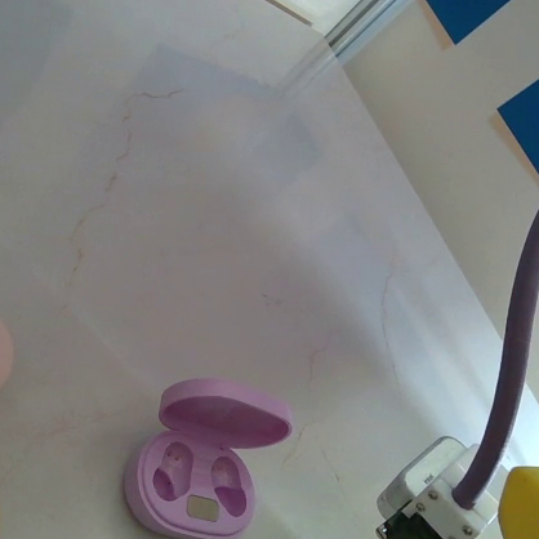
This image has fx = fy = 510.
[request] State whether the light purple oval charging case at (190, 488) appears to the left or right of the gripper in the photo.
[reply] left
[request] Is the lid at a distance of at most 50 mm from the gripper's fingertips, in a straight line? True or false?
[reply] false
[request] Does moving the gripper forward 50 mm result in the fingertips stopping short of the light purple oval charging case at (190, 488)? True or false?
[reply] true
